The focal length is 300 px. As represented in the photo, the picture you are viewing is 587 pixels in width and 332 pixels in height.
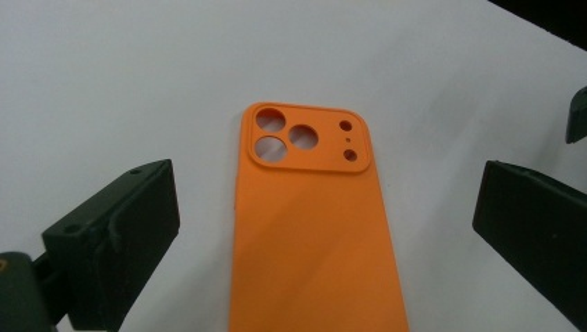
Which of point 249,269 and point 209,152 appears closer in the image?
point 249,269

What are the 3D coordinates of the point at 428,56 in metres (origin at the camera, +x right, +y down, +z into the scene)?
(0.111, -0.091, 0.245)

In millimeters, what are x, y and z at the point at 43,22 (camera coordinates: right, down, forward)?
(-162, -93, 193)

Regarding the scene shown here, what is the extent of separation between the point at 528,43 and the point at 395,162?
0.217 metres

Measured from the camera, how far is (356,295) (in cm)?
13.1

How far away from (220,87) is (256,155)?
0.181 ft

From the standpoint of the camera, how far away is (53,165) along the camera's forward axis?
14.7 centimetres

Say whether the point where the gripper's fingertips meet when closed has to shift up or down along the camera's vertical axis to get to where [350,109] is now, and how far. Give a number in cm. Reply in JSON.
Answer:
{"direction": "up", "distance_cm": 4.0}

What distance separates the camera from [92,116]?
16.5 cm

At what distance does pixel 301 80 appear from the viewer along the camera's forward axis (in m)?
0.207

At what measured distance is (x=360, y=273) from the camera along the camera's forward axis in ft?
0.446

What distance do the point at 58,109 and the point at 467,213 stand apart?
0.237m

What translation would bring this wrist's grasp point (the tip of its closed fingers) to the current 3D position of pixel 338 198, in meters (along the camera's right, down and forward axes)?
(0.013, 0.014, 0.041)

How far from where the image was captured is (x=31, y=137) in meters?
0.152

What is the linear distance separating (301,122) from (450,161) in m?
0.101

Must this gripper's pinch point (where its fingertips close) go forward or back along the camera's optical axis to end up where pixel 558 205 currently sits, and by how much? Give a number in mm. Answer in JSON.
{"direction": "back", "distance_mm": 43}

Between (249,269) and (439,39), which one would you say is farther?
(439,39)

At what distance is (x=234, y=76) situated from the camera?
19.9cm

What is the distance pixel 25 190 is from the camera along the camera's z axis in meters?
0.139

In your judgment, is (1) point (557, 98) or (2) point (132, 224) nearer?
(2) point (132, 224)

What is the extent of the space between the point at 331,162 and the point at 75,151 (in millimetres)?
133

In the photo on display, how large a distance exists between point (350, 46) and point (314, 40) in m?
0.029

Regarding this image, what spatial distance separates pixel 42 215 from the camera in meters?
0.135

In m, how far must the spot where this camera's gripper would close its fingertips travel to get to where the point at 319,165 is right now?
0.047

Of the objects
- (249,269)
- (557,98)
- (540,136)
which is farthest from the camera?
(557,98)

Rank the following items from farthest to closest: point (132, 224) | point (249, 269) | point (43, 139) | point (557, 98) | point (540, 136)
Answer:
point (557, 98) → point (540, 136) → point (43, 139) → point (249, 269) → point (132, 224)

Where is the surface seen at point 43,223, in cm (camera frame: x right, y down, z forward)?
(-11.2, 2.6, 13.3)
